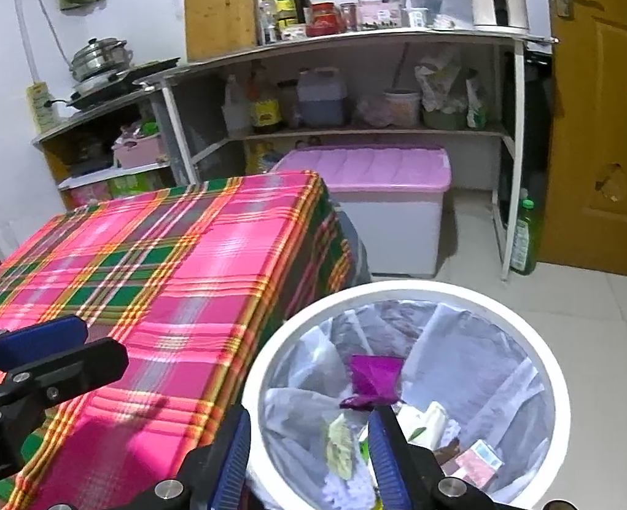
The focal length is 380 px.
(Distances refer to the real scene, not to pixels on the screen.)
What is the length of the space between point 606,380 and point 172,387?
967mm

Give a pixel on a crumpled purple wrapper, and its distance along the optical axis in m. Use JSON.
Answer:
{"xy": [374, 377], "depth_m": 0.353}

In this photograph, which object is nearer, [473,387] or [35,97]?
[473,387]

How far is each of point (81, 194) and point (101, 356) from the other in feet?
5.404

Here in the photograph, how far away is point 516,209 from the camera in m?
0.946

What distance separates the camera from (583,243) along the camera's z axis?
3.291ft

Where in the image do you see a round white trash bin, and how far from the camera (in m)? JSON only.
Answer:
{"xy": [558, 396], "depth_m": 0.217}

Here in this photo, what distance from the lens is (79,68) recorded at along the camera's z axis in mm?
1331

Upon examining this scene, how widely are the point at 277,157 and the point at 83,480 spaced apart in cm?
138.1

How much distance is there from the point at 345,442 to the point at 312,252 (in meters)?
0.249

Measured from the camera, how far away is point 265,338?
0.319 meters

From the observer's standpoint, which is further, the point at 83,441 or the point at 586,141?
the point at 586,141

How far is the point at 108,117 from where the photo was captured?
1.319 metres

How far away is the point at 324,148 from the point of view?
1.311 metres

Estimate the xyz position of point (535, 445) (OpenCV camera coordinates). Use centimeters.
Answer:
(16.9, 13.4, 22.1)

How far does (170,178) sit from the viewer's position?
130.4cm

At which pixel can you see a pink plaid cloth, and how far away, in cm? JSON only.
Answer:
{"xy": [162, 273], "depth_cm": 38.6}

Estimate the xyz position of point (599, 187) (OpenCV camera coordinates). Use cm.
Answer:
(86.3, -25.0, 90.4)

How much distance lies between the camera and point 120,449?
0.663 ft

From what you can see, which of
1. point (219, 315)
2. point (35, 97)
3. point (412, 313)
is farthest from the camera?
point (35, 97)
